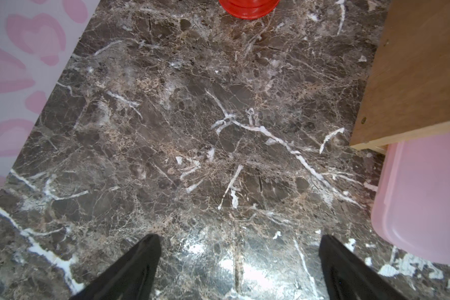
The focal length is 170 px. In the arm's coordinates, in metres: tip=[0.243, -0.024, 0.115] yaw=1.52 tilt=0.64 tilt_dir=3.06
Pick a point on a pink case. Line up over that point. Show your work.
Pink case: pixel (429, 179)
Going straight down, the gripper lands at: (236, 209)
Error right in the image ≈ 0.204 m
Error up in the image ≈ 0.031 m
Image right, in the arm's axes = (cos(yaw), sin(yaw)) = (cos(1.52), sin(1.52)) = (0.051, 0.999)
Image up, in the arm's axes = (-sin(yaw), cos(yaw)) = (-0.999, 0.051)
Move = error right * image right + error up * image up = 0.204 * (0.051, 0.999) + 0.031 * (-0.999, 0.051) = (-0.021, 0.205) m
Goal = tip + move = (0.243, -0.024) + (-0.021, 0.205) = (0.222, 0.181) m
Length of the move = sqrt((-0.021)^2 + 0.205^2) = 0.206 m
Lined up before the move (within 0.02 m)? 0.206 >= 0.02, so no
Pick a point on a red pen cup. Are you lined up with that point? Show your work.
Red pen cup: pixel (246, 6)
Going straight down, the gripper lands at: (236, 209)
Error right in the image ≈ 0.013 m
Error up in the image ≈ 0.233 m
Image right, in the arm's axes = (cos(yaw), sin(yaw)) = (cos(1.52), sin(1.52)) = (0.051, 0.999)
Image up, in the arm's axes = (-sin(yaw), cos(yaw)) = (-0.999, 0.051)
Move = error right * image right + error up * image up = 0.013 * (0.051, 0.999) + 0.233 * (-0.999, 0.051) = (-0.232, 0.025) m
Goal = tip + move = (0.243, -0.024) + (-0.232, 0.025) = (0.011, 0.001) m
Length of the move = sqrt((-0.232)^2 + 0.025^2) = 0.233 m
Lined up (within 0.02 m)? 0.233 >= 0.02, so no
